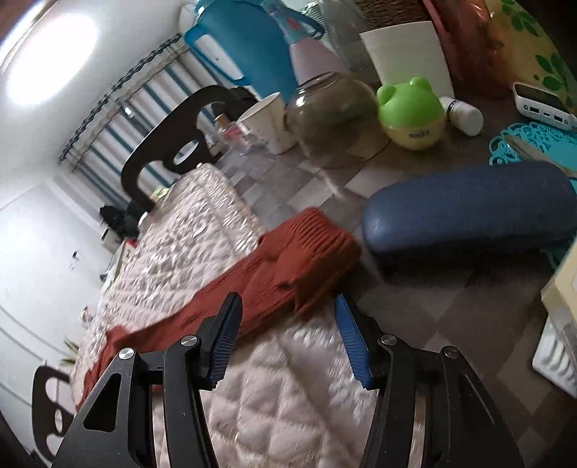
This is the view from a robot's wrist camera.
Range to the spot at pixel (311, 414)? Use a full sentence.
Measured from the camera, the spot at pixel (311, 414) is 8.7 cm away.

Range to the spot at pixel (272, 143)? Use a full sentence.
Measured from the camera, the spot at pixel (272, 143) is 29.2 cm away.

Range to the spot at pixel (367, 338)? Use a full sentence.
Measured from the camera, the spot at pixel (367, 338) is 7.7 cm away.

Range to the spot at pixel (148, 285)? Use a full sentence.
Measured from the camera, the spot at pixel (148, 285) is 29.9 cm away.

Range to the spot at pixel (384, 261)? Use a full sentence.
Measured from the camera, the spot at pixel (384, 261) is 11.3 cm away.

